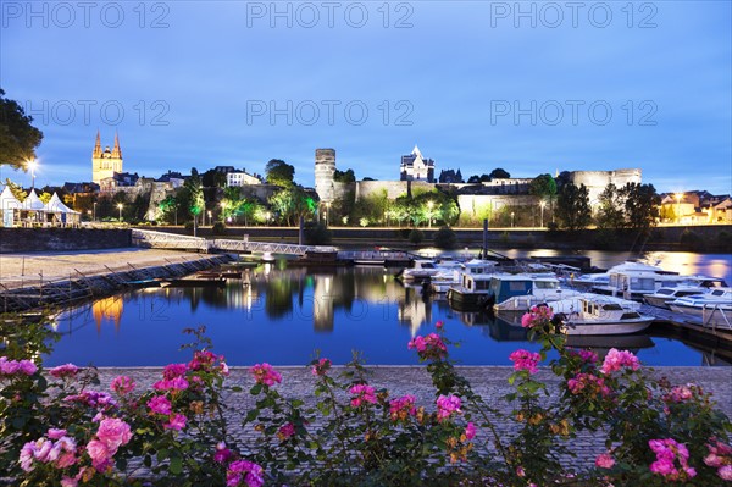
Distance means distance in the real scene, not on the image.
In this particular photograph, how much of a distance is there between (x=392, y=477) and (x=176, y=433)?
1.36 meters

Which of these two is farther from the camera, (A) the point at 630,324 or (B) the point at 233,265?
(B) the point at 233,265

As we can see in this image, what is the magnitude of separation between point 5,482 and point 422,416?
2.62m

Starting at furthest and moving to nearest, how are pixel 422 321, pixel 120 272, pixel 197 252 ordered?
pixel 197 252 → pixel 120 272 → pixel 422 321

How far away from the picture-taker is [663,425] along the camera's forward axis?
342 cm

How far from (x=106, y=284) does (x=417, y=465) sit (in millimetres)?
29441

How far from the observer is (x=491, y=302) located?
26.3m

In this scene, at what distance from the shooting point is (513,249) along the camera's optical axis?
77125 mm

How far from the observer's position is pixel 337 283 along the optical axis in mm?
38281

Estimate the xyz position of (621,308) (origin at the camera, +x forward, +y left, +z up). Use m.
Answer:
(19.33, -9.39, -2.38)

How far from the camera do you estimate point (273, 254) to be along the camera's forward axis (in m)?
67.9

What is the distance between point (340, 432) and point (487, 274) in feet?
86.8

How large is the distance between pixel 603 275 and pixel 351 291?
15.6 metres

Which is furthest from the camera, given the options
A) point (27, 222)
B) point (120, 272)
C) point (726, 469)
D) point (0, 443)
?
point (27, 222)

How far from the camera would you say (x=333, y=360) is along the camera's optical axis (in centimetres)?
1705

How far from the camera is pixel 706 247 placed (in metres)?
79.9

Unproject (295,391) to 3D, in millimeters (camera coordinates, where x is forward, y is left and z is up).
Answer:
(8570, 1143, -2405)

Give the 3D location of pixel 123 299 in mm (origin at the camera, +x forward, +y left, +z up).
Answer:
(27531, 12674, -2937)

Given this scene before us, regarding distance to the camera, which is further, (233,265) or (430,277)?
(233,265)

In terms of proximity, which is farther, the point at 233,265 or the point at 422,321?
the point at 233,265

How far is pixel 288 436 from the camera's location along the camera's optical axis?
135 inches

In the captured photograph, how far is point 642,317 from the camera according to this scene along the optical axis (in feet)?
63.8

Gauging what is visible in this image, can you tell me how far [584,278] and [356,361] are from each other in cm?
3112
